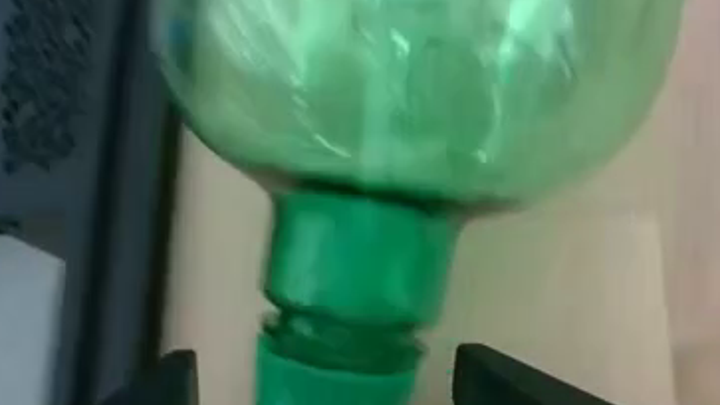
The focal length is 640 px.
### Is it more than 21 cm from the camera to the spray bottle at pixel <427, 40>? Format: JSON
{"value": false}

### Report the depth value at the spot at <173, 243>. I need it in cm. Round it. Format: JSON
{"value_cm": 15}

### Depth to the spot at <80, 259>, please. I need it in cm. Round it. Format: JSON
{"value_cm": 13}

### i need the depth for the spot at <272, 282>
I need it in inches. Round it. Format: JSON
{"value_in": 4}

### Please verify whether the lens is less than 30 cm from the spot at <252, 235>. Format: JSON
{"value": true}

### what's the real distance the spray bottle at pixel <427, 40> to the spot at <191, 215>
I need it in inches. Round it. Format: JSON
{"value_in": 3}

